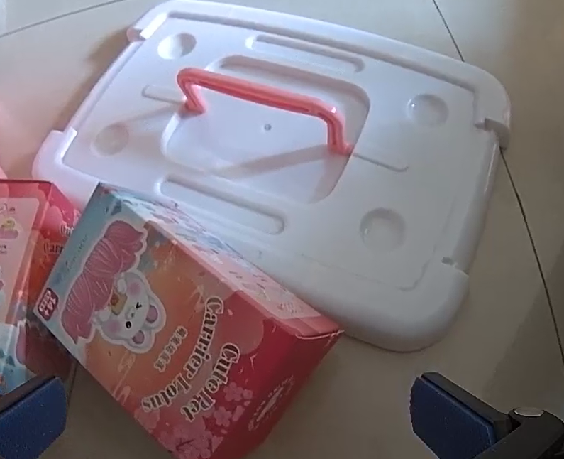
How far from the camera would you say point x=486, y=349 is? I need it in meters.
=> It's roughly 0.257 m from the lens.
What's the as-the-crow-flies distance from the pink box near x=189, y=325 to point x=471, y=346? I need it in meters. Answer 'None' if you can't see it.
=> Straight line: 0.150 m.
